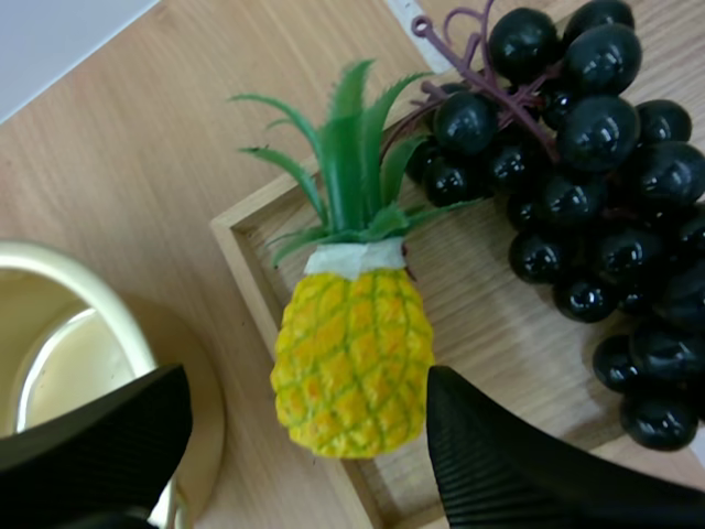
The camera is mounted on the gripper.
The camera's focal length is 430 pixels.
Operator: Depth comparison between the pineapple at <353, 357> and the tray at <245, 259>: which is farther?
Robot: The tray.
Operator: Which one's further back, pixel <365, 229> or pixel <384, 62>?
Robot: Pixel <384, 62>.
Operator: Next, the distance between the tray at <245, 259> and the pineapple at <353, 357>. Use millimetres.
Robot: 83 millimetres.
